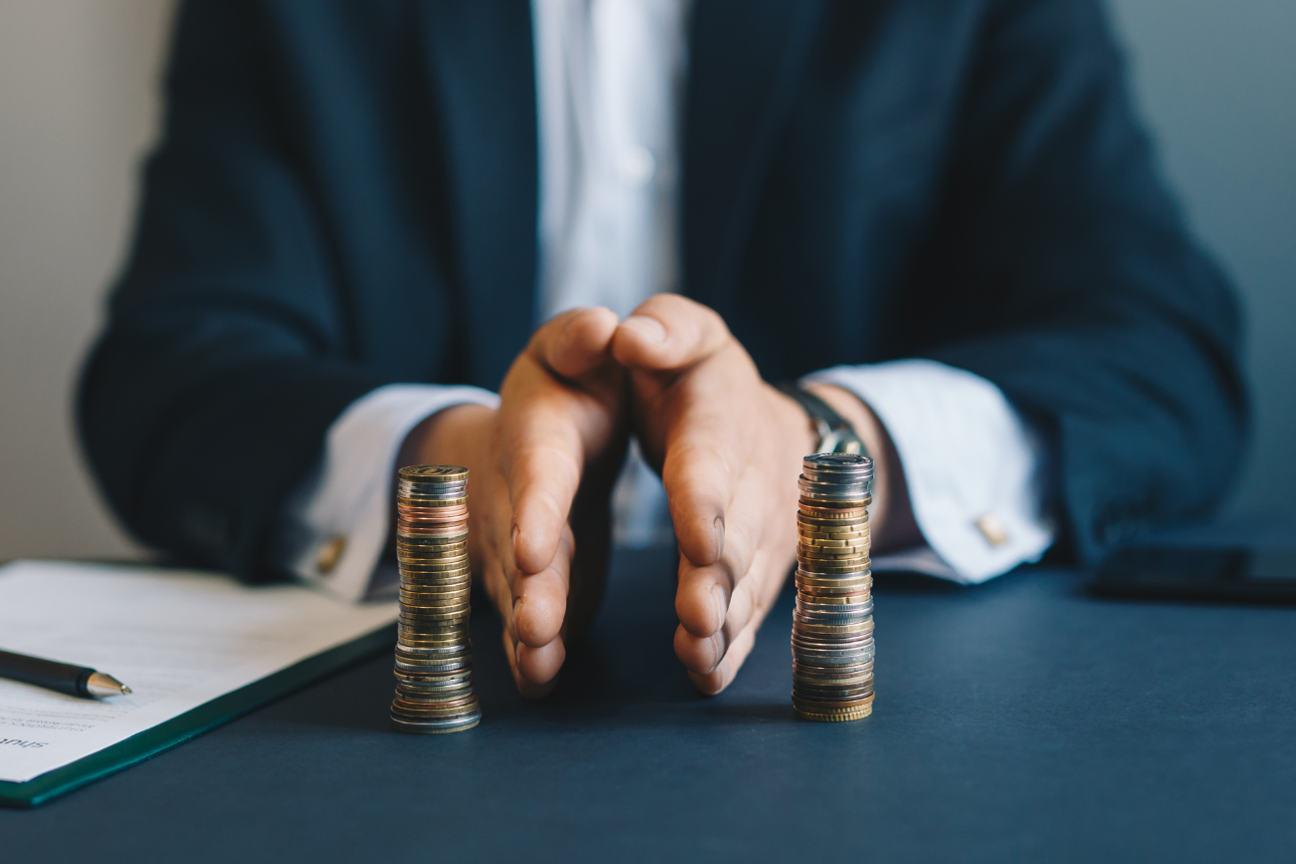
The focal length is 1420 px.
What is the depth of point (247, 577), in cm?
58.0
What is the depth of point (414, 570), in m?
0.400
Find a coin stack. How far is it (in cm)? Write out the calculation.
Position in the image: (833, 591)
Opposite edges: (830, 720), (836, 453)
Size in pixels = sqrt((836 - 830)**2 + (720 - 453)**2) = 267 px
Actual size ~ 7.5 cm
Distance = focal length * actual size / size in pixels = 1420 * 7.5 / 267 = 39.9 cm
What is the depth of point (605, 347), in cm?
46.8
